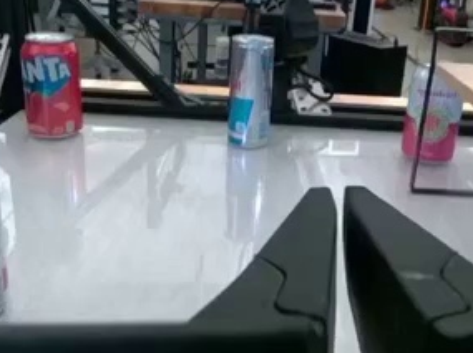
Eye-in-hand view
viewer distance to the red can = 0.62 metres
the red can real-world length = 0.12 metres
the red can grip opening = 0.06 metres
